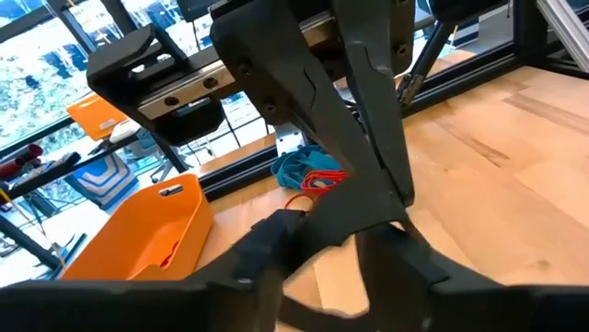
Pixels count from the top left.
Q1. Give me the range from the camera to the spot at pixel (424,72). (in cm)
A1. 45.1 centimetres

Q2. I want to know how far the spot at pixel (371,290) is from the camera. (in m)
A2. 0.086 metres

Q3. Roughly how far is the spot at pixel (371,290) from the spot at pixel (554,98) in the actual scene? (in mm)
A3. 445 millimetres

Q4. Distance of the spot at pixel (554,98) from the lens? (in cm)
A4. 38.0 centimetres

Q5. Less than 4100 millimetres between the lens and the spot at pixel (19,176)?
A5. Yes

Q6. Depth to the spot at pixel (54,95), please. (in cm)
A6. 289.7 centimetres

